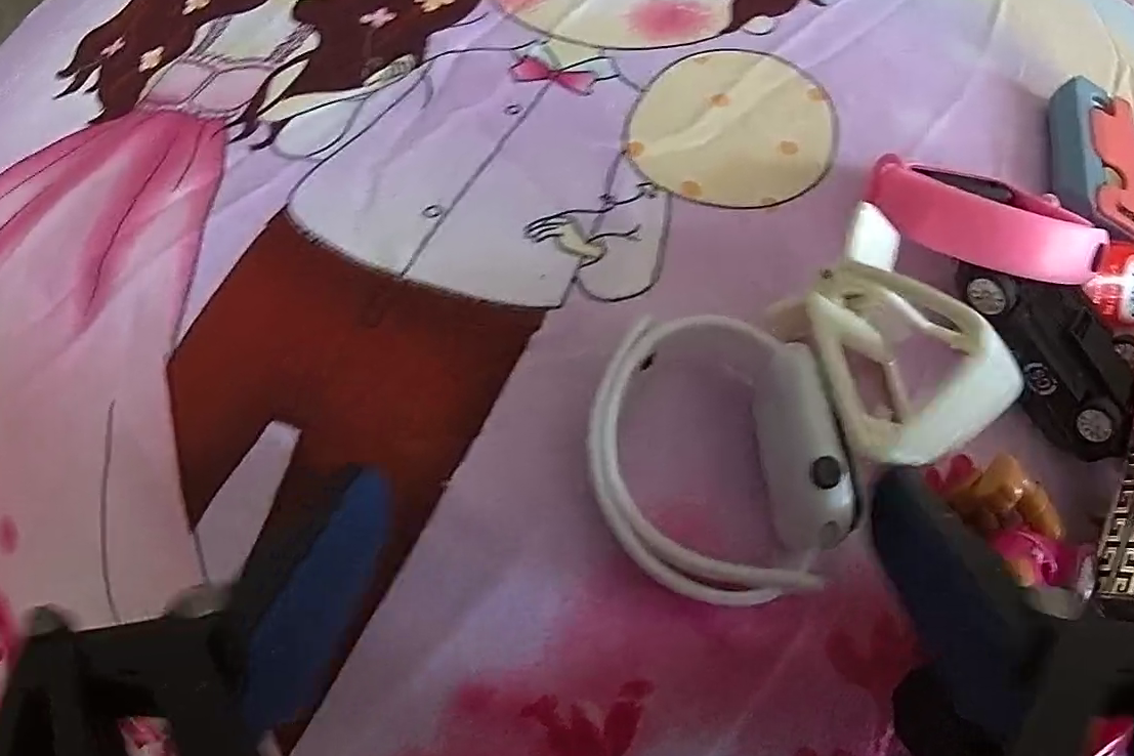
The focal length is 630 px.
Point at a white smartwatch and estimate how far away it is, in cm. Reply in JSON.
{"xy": [804, 455], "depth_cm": 10.3}
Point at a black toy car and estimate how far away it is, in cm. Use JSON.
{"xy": [1077, 400], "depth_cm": 12.2}
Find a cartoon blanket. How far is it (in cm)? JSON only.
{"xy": [337, 173], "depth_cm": 15.9}
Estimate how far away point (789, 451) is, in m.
0.106
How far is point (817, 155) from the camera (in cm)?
17.4
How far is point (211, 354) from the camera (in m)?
0.130
